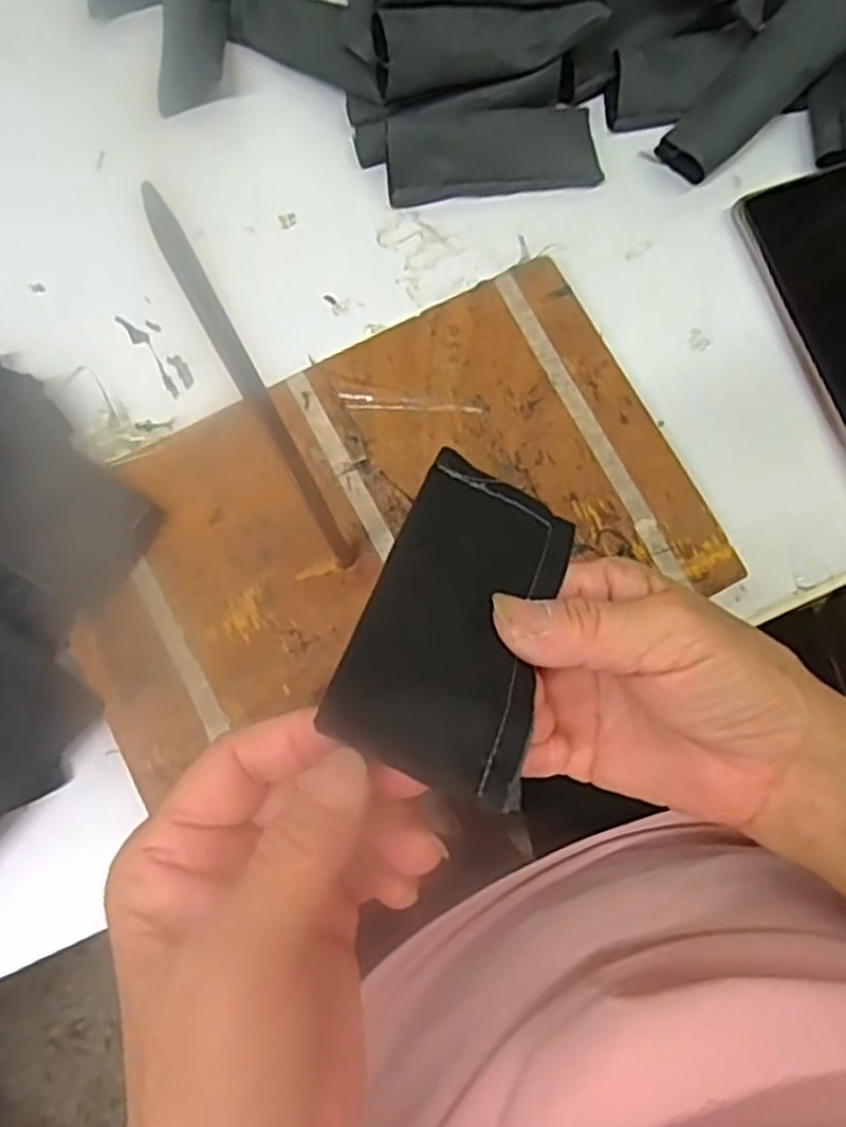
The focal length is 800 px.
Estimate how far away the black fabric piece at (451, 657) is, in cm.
23.7
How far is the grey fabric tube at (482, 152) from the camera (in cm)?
38.6
